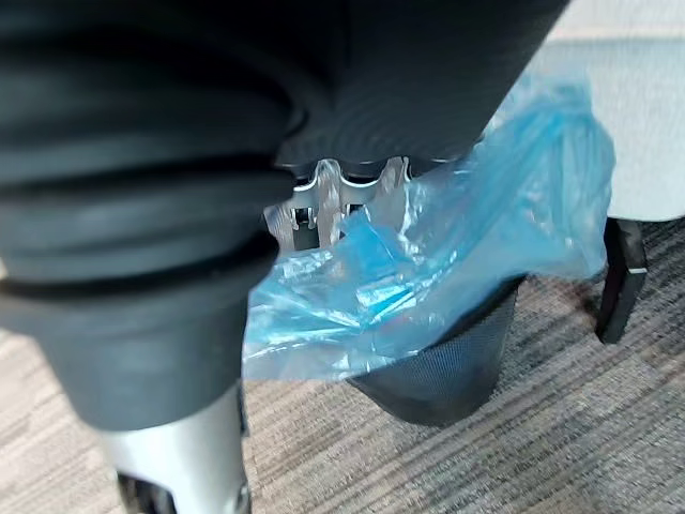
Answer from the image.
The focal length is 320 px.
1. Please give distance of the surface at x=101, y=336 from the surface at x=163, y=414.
The distance from the surface at x=101, y=336 to the surface at x=163, y=414 is 20 millimeters.
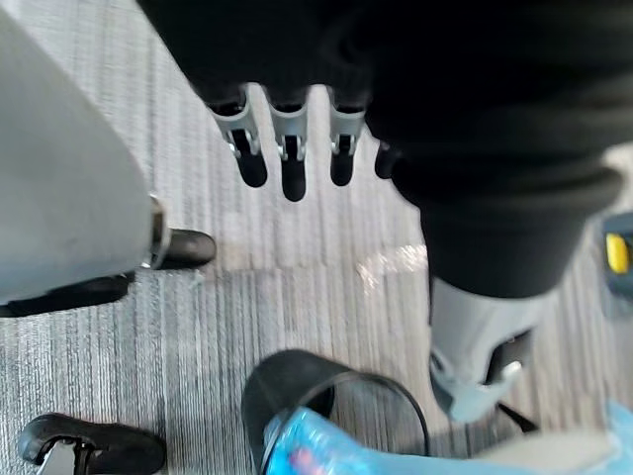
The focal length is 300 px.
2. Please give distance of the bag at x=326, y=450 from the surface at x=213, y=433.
The distance from the bag at x=326, y=450 to the surface at x=213, y=433 is 327 millimeters.
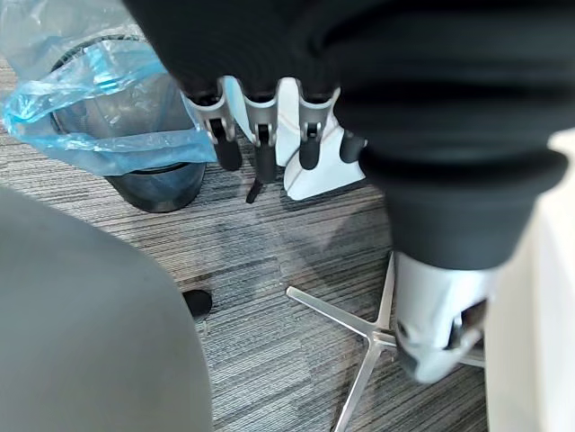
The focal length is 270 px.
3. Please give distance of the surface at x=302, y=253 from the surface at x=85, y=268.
The distance from the surface at x=302, y=253 to the surface at x=85, y=268 is 553 millimeters.
